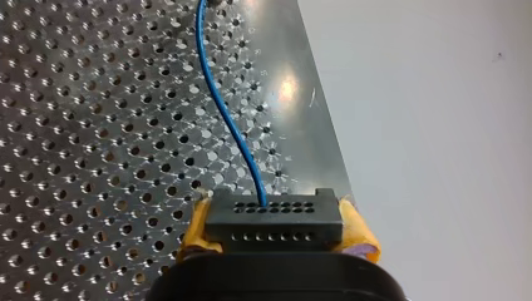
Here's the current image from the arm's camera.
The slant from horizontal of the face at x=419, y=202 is 0°.
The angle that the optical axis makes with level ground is 75°.
